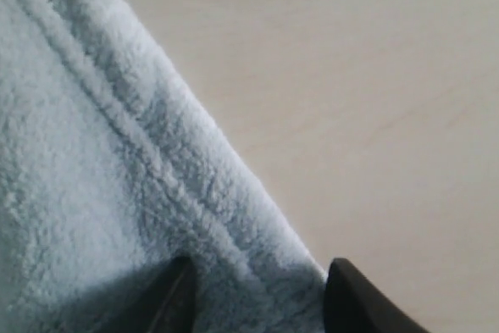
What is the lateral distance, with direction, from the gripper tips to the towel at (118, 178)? 37 mm left.
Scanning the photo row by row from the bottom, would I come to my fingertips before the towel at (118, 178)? Yes.
